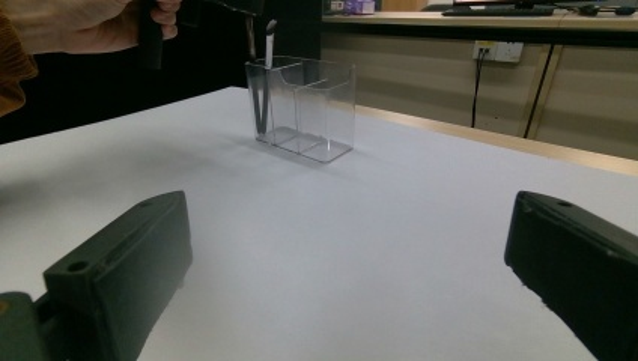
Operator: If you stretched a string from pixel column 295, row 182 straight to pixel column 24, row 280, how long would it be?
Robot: It's about 22.5 cm.
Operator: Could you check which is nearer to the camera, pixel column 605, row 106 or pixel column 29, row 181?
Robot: Going with pixel column 29, row 181.
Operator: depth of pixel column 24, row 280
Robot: 23.1 cm from the camera.
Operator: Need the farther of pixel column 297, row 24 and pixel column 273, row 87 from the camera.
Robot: pixel column 297, row 24
